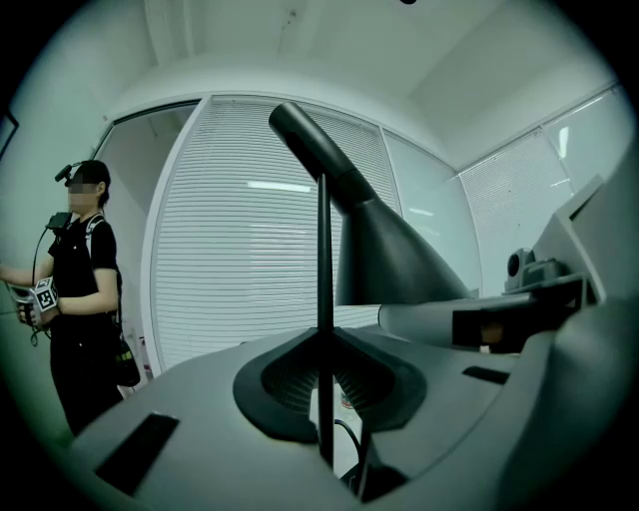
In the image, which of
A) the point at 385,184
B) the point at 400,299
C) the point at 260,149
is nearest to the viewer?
the point at 400,299

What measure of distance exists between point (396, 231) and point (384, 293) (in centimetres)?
5.2

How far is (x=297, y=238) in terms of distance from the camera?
618mm

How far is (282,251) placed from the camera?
23.28 inches

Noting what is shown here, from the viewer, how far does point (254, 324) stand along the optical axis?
0.513m

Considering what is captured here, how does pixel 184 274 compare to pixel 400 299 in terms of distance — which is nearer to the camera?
pixel 400 299

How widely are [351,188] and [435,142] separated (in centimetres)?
214.5

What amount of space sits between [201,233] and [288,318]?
483 mm

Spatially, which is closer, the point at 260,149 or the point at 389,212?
the point at 389,212

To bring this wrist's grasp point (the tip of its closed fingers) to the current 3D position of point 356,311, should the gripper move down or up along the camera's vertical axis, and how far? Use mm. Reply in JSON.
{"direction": "down", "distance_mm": 205}

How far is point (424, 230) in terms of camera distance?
34.39 inches

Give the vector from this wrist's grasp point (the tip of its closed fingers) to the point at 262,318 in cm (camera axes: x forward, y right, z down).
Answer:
(41.7, -23.1, 19.2)

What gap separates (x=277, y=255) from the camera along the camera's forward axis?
582mm

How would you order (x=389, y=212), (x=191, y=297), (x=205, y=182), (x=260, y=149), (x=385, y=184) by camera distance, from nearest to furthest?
(x=389, y=212)
(x=191, y=297)
(x=205, y=182)
(x=260, y=149)
(x=385, y=184)

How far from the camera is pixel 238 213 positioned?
1.825ft

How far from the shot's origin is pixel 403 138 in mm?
1004

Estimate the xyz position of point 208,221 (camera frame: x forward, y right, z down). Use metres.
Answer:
(0.513, -0.449, -0.134)

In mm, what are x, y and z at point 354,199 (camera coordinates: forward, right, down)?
(129, 31, -50)

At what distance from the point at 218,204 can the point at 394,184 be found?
0.974 m

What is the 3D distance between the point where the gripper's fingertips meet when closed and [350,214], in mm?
95

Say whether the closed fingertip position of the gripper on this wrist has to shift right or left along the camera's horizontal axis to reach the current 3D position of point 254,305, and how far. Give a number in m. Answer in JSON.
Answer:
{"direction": "left", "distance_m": 0.260}

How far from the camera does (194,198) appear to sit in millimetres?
501

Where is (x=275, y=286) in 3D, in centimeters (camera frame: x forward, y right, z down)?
(56.2, -17.7, 12.5)

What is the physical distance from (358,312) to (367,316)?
5.4cm

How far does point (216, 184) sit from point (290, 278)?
0.521 m

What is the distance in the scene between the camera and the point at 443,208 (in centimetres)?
102.5

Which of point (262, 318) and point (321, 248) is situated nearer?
point (321, 248)
